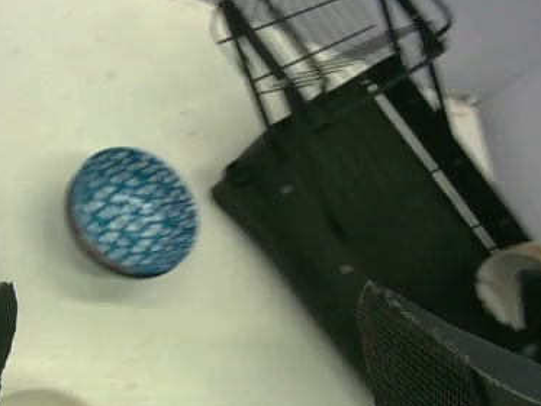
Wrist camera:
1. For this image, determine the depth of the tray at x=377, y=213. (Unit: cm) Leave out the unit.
68.1
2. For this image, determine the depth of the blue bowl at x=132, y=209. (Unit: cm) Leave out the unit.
53.1
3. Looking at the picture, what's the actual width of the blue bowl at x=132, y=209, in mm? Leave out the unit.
118
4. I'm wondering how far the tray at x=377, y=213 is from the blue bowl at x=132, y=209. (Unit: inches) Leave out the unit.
12.3
